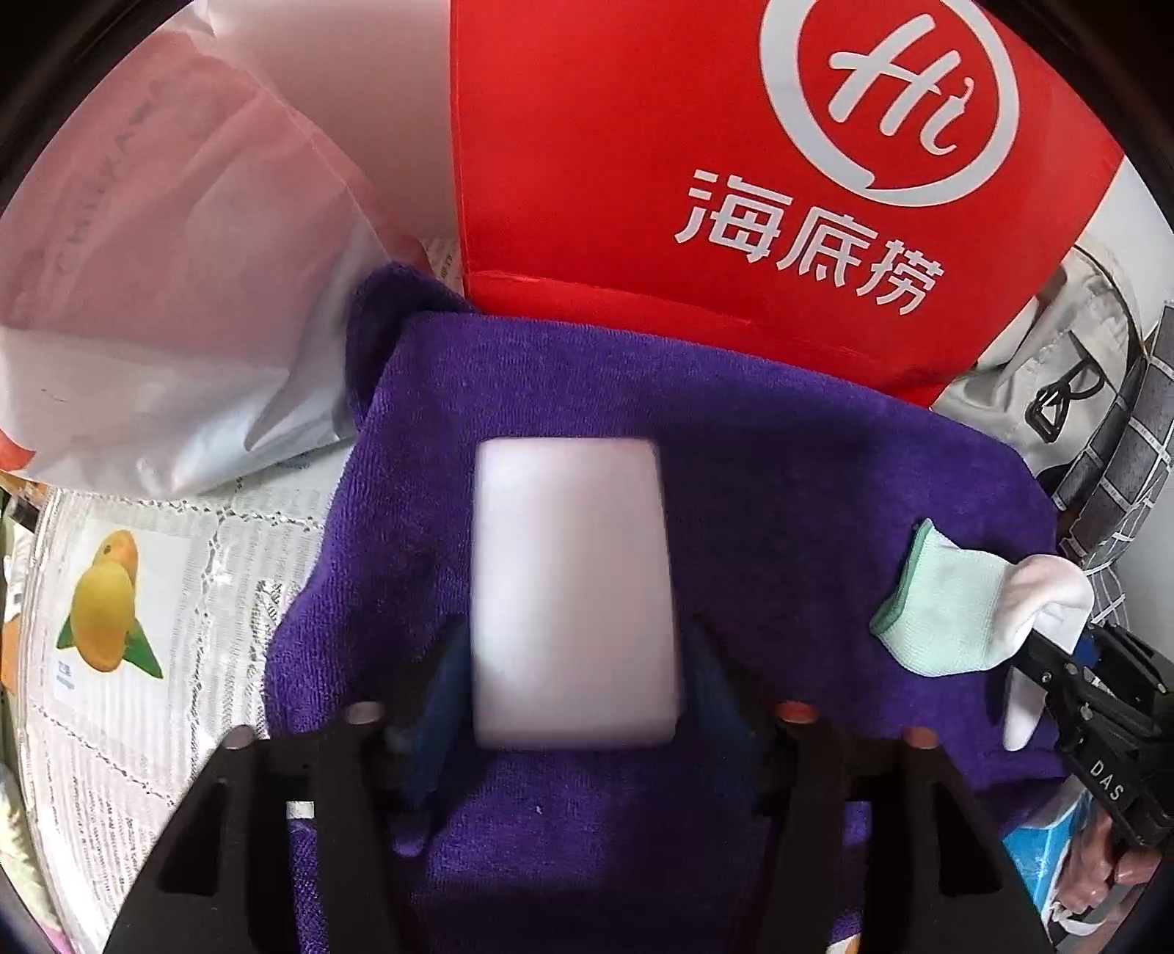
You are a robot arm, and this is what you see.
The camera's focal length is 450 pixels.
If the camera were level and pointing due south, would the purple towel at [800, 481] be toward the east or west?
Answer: West
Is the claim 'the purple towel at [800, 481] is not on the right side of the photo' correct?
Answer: No
